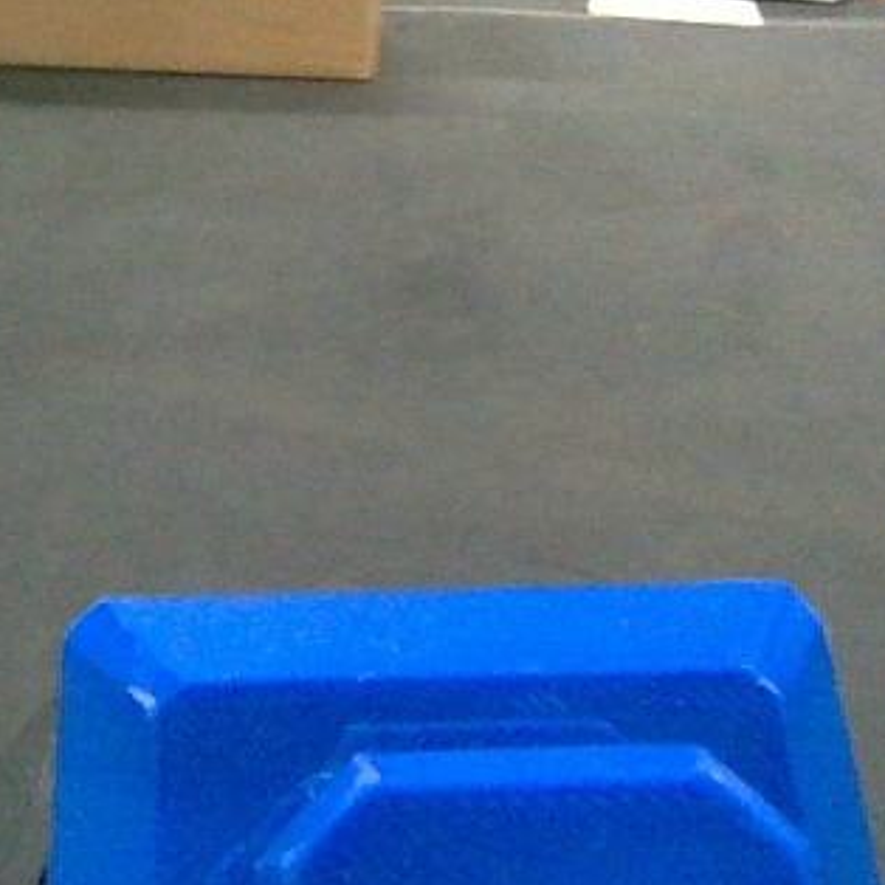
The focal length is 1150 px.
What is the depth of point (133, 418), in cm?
59.3
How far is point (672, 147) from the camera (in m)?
1.011
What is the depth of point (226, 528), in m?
0.513
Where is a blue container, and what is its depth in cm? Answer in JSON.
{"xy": [531, 830], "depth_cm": 6.0}
